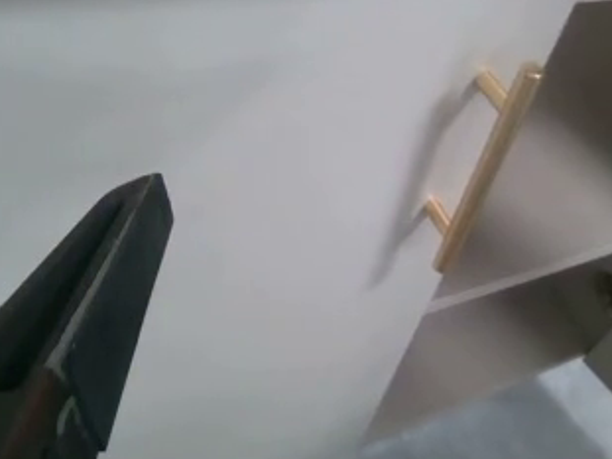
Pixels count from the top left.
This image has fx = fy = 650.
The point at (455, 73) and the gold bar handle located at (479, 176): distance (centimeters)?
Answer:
8.7 centimeters
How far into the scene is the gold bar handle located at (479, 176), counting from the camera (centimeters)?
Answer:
35.5 centimeters
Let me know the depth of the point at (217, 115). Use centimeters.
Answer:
24.9 centimeters
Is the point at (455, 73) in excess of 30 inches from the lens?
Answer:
no
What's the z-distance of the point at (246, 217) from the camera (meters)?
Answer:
0.307 meters
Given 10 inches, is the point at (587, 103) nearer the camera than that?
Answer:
no
